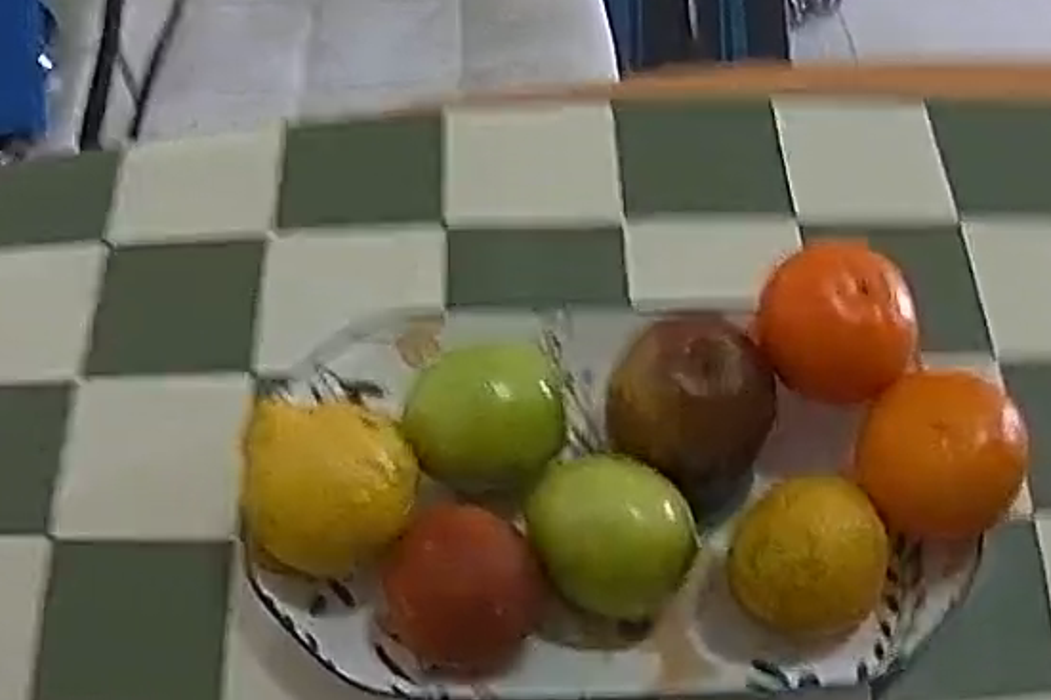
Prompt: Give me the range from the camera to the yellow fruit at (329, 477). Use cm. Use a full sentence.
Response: The yellow fruit at (329, 477) is at a depth of 38.7 cm.

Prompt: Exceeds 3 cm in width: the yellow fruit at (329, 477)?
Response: yes

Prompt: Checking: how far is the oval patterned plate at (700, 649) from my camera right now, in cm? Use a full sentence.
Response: Looking through the camera, the oval patterned plate at (700, 649) is about 40.3 cm away.

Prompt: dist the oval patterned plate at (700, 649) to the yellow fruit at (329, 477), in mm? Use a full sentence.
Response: A straight line from the oval patterned plate at (700, 649) to the yellow fruit at (329, 477) would be 144 mm long.

